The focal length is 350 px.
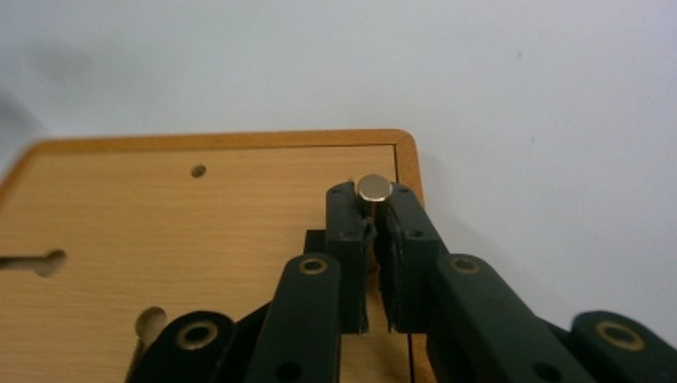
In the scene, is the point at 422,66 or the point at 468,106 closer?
the point at 468,106

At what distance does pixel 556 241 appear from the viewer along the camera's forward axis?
13.9 cm

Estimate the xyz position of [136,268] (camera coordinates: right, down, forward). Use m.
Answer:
(-0.056, 0.022, 0.096)

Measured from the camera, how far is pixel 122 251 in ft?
0.324

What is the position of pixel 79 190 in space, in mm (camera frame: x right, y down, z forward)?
(-88, 0, 117)

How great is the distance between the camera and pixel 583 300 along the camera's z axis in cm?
12.5

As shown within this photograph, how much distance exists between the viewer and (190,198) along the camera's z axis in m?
0.109

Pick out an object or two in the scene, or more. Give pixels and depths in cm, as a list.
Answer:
- small brass knob [372, 189]: 8.8 cm

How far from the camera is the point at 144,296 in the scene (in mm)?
91

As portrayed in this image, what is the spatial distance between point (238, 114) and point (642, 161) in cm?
19.9

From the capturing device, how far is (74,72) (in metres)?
0.216

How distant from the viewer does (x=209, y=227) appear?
0.101 metres

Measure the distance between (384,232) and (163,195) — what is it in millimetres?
73

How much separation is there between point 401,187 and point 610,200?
0.113 metres

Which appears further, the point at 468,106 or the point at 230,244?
the point at 468,106

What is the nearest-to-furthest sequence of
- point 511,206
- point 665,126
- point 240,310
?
point 240,310 < point 511,206 < point 665,126

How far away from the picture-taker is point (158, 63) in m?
0.218

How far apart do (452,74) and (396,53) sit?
37 millimetres
